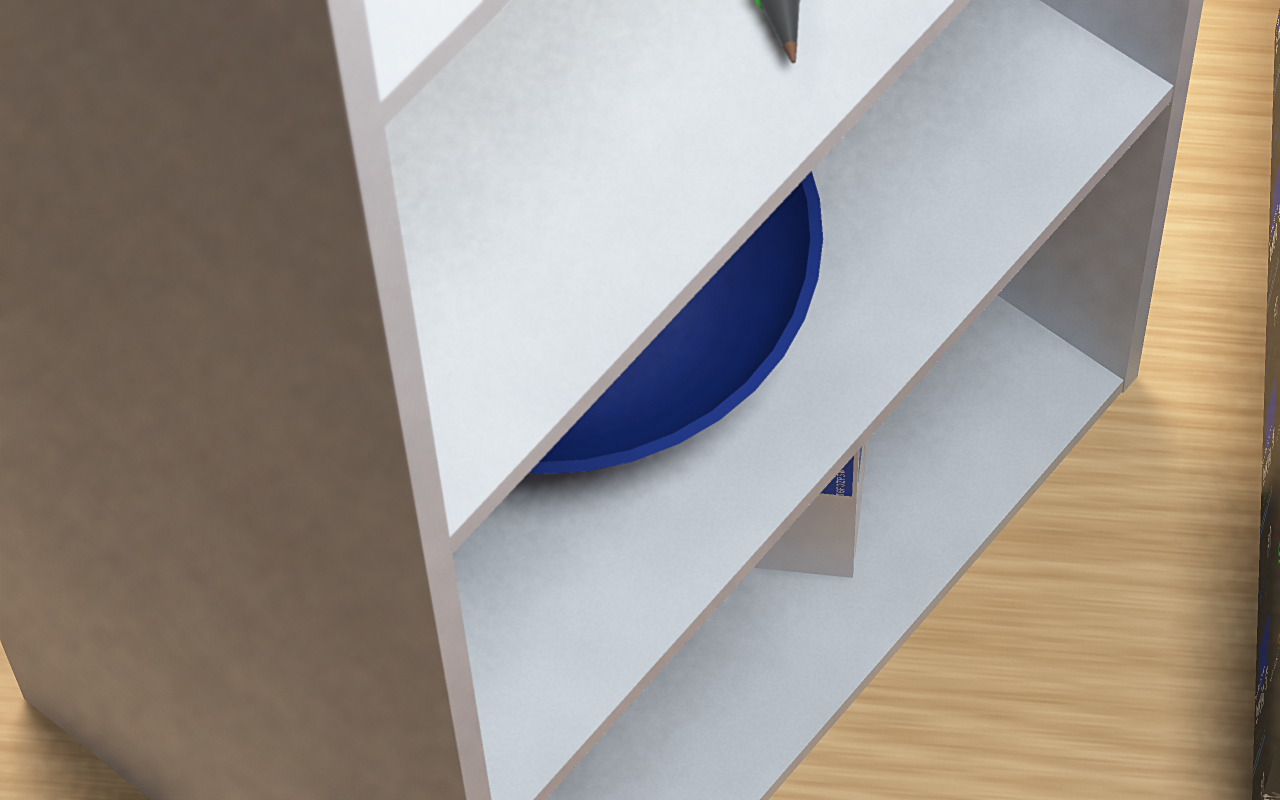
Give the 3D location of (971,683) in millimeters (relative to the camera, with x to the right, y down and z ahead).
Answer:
(89, 76, 1030)

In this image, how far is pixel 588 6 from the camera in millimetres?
773

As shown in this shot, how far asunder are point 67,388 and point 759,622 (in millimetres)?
293

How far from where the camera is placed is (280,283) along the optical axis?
65.4cm

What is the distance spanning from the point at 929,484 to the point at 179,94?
46.3cm

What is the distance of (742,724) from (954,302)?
16.2 cm

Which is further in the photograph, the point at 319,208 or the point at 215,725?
the point at 215,725

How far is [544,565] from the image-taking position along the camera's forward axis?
0.88 meters

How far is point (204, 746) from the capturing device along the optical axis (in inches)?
36.81

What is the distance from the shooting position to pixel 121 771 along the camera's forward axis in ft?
3.34

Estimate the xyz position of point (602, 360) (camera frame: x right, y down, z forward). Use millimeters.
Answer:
(-7, -8, 733)

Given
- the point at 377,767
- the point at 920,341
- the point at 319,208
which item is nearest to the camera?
the point at 319,208

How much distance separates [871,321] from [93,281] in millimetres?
241

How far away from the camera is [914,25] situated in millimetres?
768

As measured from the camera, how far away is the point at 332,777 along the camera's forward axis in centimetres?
87.3

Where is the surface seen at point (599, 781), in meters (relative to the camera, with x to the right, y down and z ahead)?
(-0.011, 0.101, 1.011)

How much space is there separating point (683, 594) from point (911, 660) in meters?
0.17

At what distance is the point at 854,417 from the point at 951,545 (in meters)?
0.16

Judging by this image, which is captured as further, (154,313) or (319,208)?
(154,313)

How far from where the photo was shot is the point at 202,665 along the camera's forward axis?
87.9 centimetres

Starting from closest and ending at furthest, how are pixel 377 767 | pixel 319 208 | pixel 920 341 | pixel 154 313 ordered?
1. pixel 319 208
2. pixel 154 313
3. pixel 377 767
4. pixel 920 341

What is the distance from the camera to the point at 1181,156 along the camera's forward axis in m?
1.11
